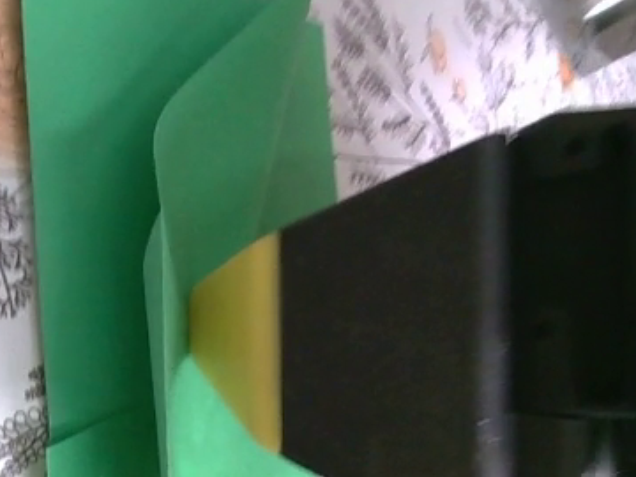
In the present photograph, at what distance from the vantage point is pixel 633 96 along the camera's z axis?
1.443 ft

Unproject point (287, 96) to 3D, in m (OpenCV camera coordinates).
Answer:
(-0.008, -0.036, 0.181)

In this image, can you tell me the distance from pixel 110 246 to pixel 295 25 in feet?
0.26

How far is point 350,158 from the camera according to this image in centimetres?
20.2

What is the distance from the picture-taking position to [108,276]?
133 mm

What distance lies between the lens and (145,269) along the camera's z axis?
13.7cm

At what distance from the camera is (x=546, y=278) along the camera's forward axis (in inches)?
4.03

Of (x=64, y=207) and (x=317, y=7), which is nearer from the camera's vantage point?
(x=64, y=207)

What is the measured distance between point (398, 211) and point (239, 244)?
61 millimetres

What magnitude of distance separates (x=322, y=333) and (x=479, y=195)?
3.0 centimetres

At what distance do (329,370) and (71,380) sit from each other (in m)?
0.05

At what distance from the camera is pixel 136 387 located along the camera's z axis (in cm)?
13.5

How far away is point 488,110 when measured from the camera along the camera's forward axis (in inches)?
10.96

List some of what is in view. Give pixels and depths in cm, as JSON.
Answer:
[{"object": "paper plane", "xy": [106, 209], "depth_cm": 13.5}]

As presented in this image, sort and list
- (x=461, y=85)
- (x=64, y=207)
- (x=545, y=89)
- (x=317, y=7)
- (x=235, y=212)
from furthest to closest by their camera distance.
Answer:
(x=545, y=89)
(x=461, y=85)
(x=317, y=7)
(x=235, y=212)
(x=64, y=207)

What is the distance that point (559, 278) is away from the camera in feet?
0.33

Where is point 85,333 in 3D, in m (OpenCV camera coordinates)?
(-0.044, 0.018, 0.127)

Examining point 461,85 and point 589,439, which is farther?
point 461,85
